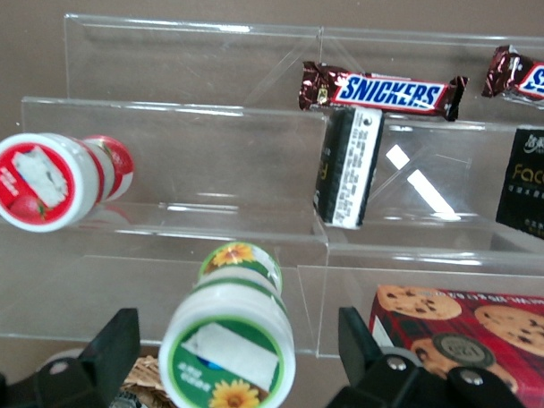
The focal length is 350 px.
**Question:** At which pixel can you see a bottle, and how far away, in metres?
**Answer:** x=232, y=345, 0.13 m

